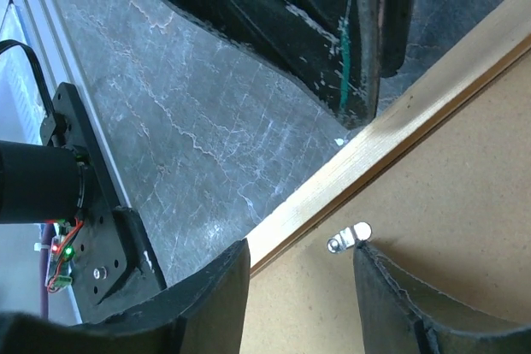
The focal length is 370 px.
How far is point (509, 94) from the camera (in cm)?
12.2
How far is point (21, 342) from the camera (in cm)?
3.4
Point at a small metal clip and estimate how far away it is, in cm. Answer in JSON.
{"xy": [358, 233], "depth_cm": 15.4}
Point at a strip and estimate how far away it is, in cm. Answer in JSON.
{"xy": [522, 20], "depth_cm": 11.2}
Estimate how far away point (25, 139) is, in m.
0.407
